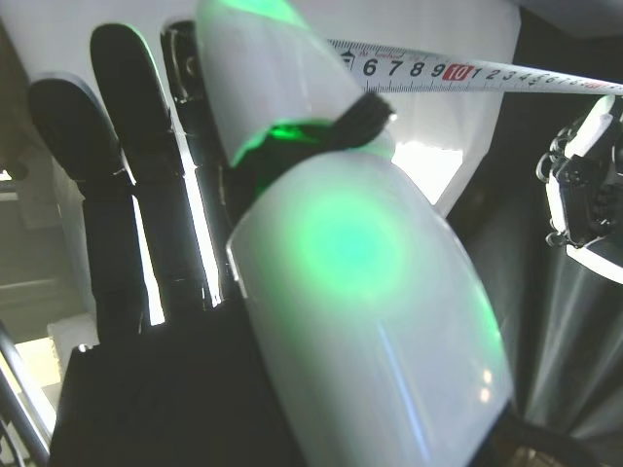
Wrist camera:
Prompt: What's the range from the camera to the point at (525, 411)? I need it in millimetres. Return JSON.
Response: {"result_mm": 772}

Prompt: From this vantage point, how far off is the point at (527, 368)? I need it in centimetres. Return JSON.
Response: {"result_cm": 74.7}

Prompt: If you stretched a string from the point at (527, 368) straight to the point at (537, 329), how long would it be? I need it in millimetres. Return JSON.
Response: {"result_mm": 110}

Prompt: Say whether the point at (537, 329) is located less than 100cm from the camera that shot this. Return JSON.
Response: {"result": true}

